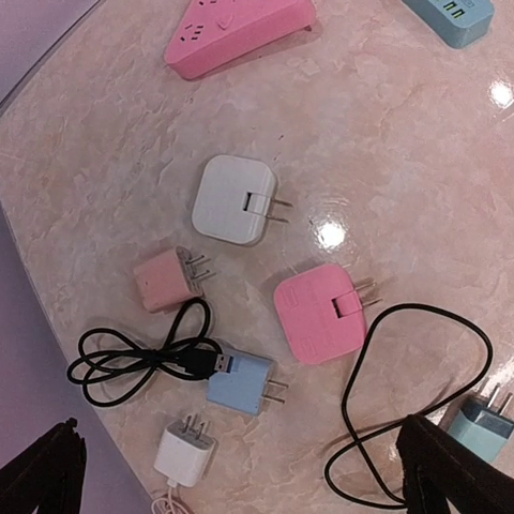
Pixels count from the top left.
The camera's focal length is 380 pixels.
Which piece, left or right, would the pink plug at (320, 307) land in if the picture were sliced top to bottom at a point between the small white plug at (184, 452) and the pink plug at (320, 307)?
[A] left
[B] right
[B]
If the pink plug at (320, 307) slid a bit leftward in the camera's view, would the room between it and the gripper become smaller or larger?
[A] larger
[B] smaller
[B]
If pixels are streamed from the bottom row upward, does the pink plug at (320, 307) arrive before the small white plug at (184, 452)?
[A] no
[B] yes
[A]
Sliding a ruler held flat across the picture from its bottom edge upward, which of the small white plug at (184, 452) or the pink plug at (320, 307) does the ruler reach first?
[A] the pink plug
[B] the small white plug
[B]
